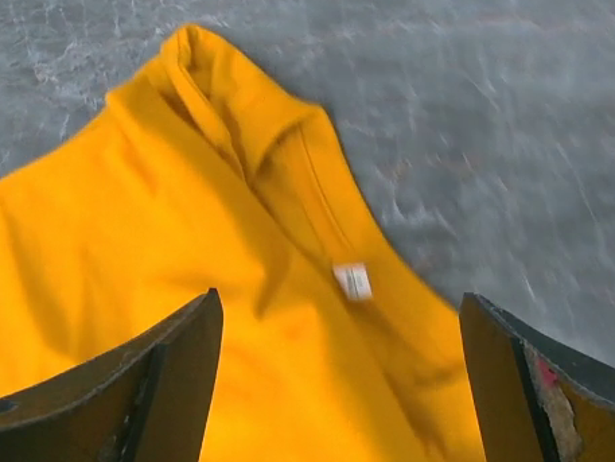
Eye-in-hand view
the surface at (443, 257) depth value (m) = 0.243
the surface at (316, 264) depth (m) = 0.242
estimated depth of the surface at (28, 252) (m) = 0.234
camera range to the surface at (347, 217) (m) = 0.245
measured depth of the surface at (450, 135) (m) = 0.241
